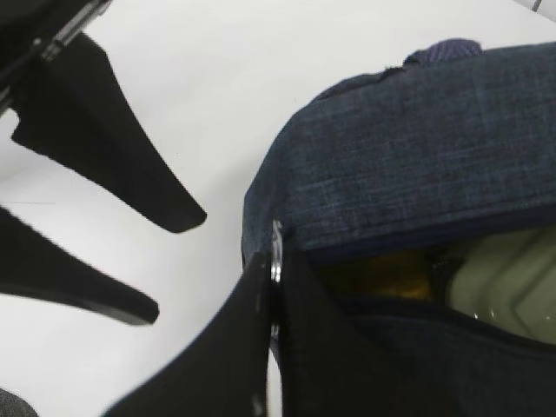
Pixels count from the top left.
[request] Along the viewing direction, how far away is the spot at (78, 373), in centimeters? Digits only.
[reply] 28.4
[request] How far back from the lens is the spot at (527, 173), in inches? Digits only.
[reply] 5.1
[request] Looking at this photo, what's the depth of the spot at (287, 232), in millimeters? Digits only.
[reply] 151
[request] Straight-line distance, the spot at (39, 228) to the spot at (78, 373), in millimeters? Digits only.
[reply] 130
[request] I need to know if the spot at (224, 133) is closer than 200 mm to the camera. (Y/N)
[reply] N.
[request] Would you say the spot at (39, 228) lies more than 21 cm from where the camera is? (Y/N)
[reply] Y.
